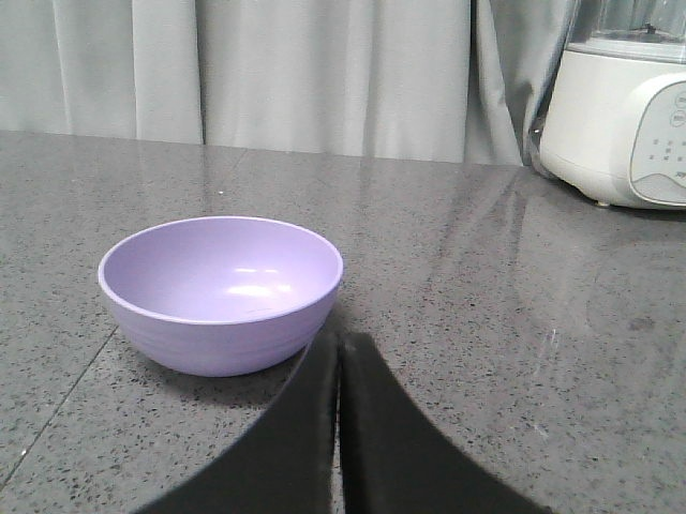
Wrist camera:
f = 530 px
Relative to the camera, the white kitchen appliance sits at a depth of 55.9 cm.
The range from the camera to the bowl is 34.5 cm.
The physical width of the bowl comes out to 11.3 cm.
